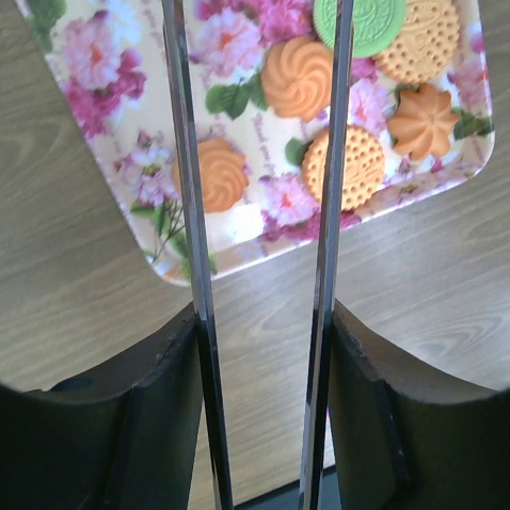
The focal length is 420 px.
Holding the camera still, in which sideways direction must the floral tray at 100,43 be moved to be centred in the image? right
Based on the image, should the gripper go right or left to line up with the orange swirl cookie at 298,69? right
